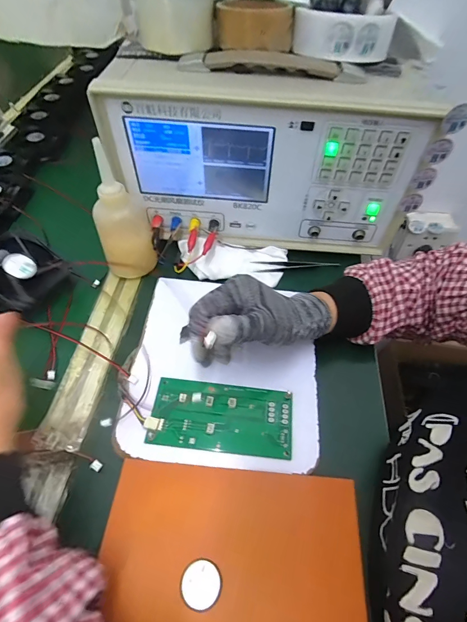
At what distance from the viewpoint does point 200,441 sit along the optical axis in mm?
306

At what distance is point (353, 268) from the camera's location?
0.379m

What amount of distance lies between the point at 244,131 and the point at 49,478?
15.14 inches

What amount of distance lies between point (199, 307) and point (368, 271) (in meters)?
0.197

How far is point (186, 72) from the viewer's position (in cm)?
34.6

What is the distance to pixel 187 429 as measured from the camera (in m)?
0.311

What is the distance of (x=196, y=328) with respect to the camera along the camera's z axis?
29.4cm

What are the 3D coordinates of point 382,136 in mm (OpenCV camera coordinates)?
(153, -178, 335)

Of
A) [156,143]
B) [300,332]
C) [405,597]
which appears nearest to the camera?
[405,597]

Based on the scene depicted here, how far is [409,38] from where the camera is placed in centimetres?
39.4

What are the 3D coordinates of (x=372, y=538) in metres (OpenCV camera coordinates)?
(0.117, 0.192, 0.272)

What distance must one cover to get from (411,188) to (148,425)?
375 mm

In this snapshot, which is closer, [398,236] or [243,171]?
[243,171]

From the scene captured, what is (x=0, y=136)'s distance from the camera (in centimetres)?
64.2

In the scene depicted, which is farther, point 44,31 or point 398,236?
point 398,236

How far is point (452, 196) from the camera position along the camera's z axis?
575 mm

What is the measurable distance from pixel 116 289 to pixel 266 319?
22.9 centimetres

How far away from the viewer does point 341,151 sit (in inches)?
13.74

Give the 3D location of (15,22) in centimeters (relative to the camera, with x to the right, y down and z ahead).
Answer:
(-29.7, -39.4, 46.8)

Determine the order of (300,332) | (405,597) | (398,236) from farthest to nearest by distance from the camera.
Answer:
(398,236) > (300,332) > (405,597)

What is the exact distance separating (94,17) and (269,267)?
0.398 meters

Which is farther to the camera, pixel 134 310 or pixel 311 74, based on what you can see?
pixel 134 310

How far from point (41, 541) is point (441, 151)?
0.471m
